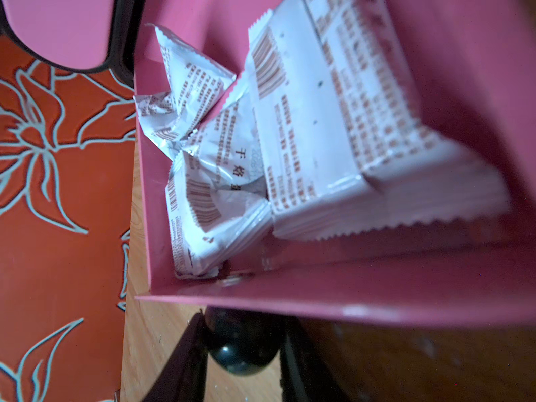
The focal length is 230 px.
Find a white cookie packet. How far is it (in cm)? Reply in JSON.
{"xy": [171, 112], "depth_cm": 14.8}
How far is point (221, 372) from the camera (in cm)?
14.1
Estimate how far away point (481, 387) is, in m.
0.052
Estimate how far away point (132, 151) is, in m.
0.485
